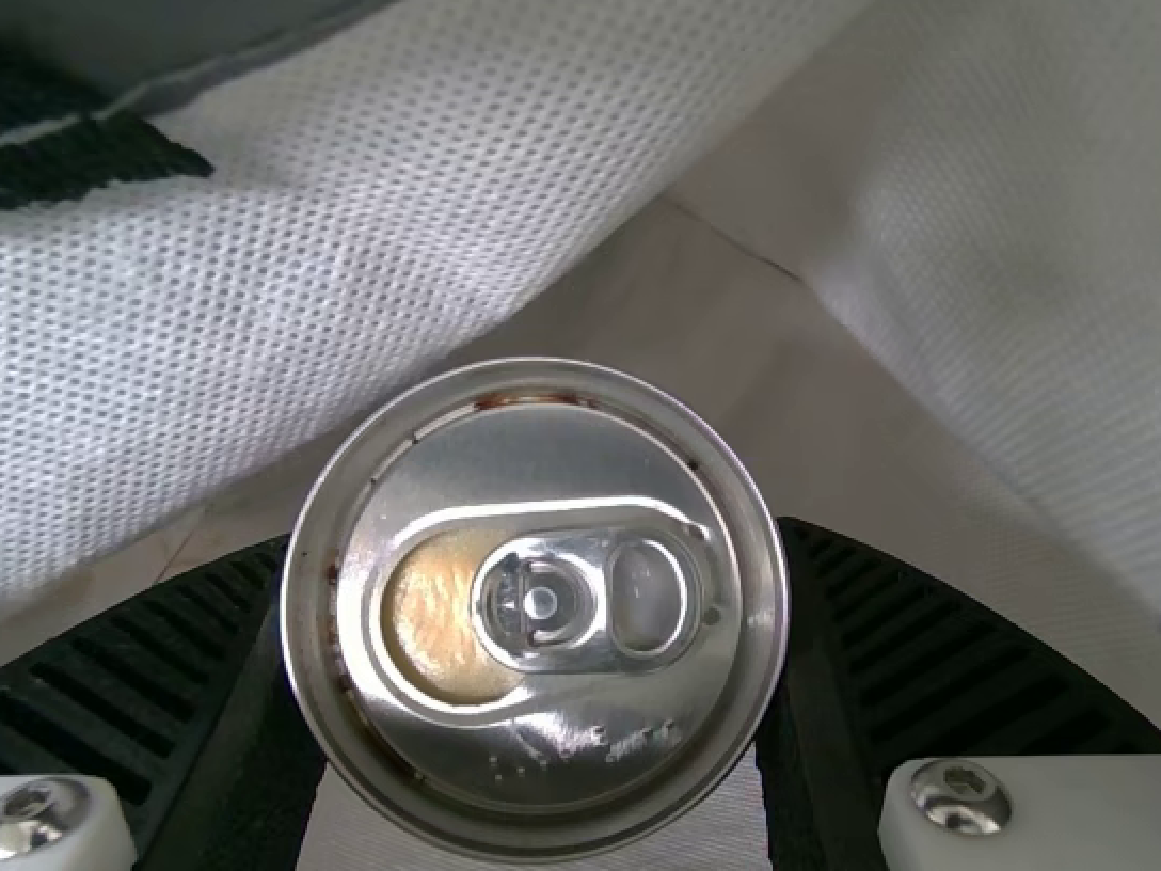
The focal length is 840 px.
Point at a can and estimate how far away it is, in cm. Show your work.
Position in the image: (543, 707)
Edges: (280, 609), (788, 609)
Size in the image = 788 - 280 = 508 px
True size ≈ 5.5 cm
Depth = focal length * true size / size in the image = 840 * 5.5 / 508 = 9.1 cm
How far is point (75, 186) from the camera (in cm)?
6.8
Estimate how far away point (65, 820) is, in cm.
6.2
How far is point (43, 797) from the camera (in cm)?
6.4
